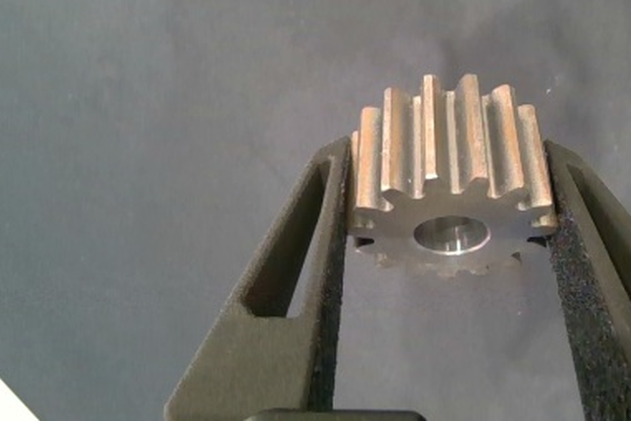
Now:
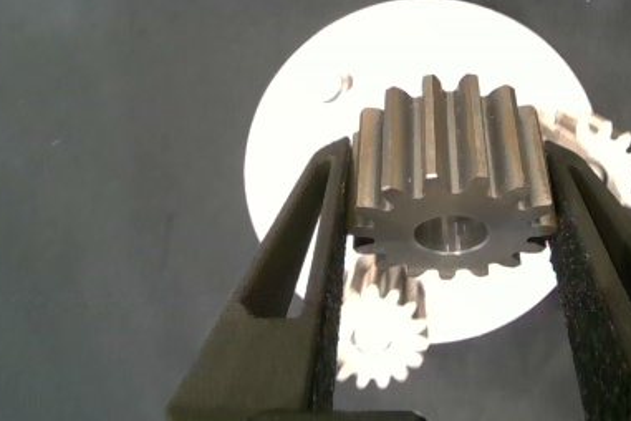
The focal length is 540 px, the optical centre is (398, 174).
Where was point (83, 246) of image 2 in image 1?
out of view
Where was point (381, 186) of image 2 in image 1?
moved
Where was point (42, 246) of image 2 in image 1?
out of view
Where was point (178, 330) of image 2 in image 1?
[527, 28]
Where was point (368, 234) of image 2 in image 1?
on the gripper
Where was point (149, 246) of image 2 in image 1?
out of view
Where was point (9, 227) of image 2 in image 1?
out of view
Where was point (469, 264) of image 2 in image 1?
on the gripper
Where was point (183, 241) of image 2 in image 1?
out of view
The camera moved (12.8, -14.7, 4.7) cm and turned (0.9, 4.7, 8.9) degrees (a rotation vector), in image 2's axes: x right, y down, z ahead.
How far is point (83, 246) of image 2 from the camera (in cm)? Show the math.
Match in image 1: out of view, so can't triangulate
Depth by eye ≈ 22.5 cm
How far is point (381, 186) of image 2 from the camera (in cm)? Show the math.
Match in image 1: it moved, so can't triangulate
Depth by eye ≈ 10.3 cm
